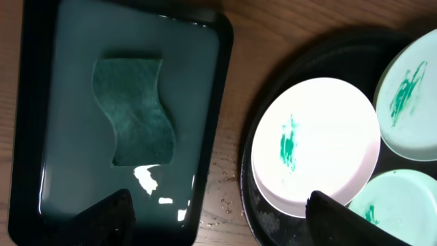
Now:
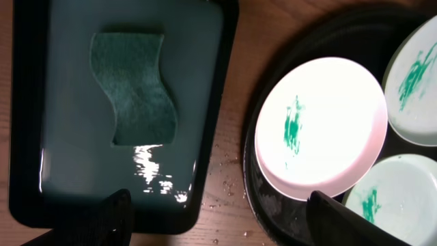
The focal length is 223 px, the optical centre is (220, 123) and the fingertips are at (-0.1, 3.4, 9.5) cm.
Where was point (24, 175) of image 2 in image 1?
[24, 196]
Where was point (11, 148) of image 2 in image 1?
[13, 169]
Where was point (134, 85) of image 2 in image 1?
[134, 107]
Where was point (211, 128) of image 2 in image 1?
[208, 147]
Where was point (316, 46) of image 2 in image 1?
[308, 66]
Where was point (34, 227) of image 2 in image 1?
out of view
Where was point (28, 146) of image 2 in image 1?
[29, 167]
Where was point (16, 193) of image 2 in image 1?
[16, 214]
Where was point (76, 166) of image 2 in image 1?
[75, 186]
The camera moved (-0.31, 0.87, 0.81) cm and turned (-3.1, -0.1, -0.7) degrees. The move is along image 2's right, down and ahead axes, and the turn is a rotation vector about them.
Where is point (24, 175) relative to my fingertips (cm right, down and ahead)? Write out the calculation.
In image 1: (24, 196)
Lens distortion: small
With the camera's turn undone = (24, 196) rotated by (3.1, 0.1, 0.7) degrees = (27, 180)
Disparity in y = 180 − 175 = 5 px, too small to triangulate
Depth by eye ≈ 23.6 cm
Right of the camera ≈ -21.1 cm
Down from the camera ≈ 5.5 cm
From the fingertips = (right, down, depth) − fingertips = (-21.1, 5.5, 23.6) − (-0.1, 3.4, 9.5) = (-21.0, 2.1, 14.1) cm
Would closing now pinch that exact spot? no
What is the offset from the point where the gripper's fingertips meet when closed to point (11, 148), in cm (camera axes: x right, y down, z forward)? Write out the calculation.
In image 1: (13, 169)
Lens distortion: small
With the camera's turn undone = (13, 169) rotated by (3.1, 0.1, 0.7) degrees = (15, 154)
Disparity in y = 154 − 148 = 6 px, too small to triangulate
Depth by eye ≈ 22.4 cm
Right of the camera ≈ -21.3 cm
Down from the camera ≈ 2.5 cm
From the fingertips = (right, down, depth) − fingertips = (-21.3, 2.5, 22.4) − (-0.1, 3.4, 9.5) = (-21.2, -0.9, 12.9) cm
Would closing now pinch that exact spot? no
